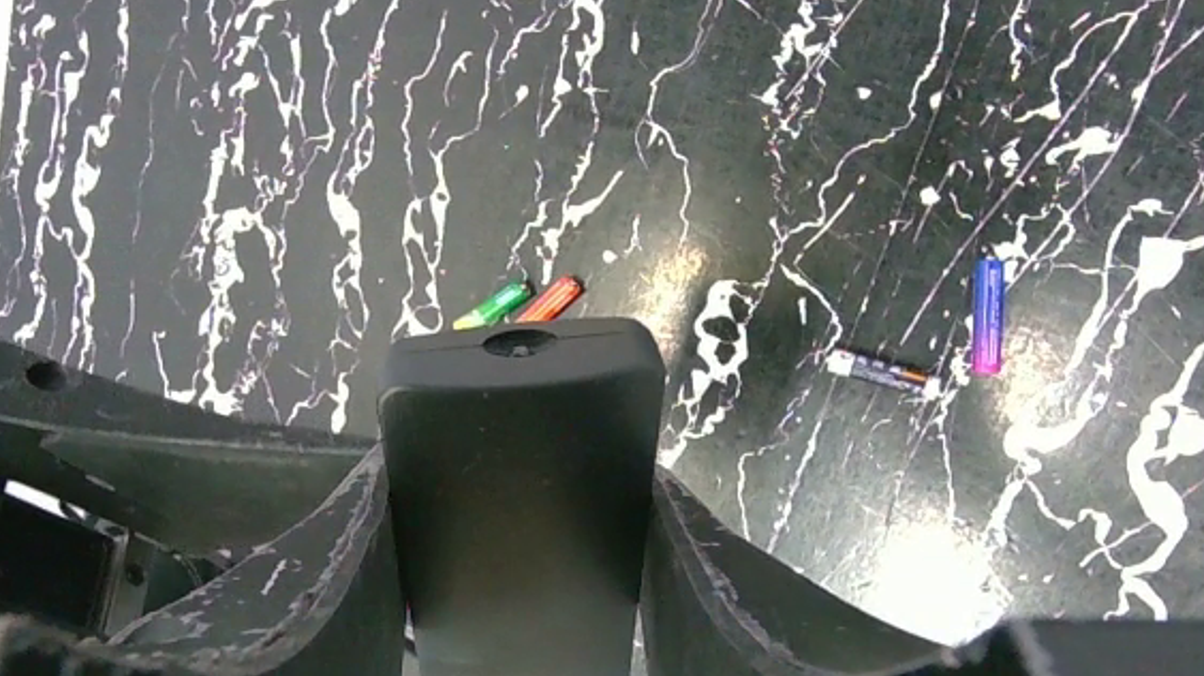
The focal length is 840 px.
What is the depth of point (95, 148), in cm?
54.2
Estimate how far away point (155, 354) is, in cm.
53.5
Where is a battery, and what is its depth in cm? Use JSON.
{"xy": [845, 362], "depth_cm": 33.6}
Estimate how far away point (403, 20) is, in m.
0.426
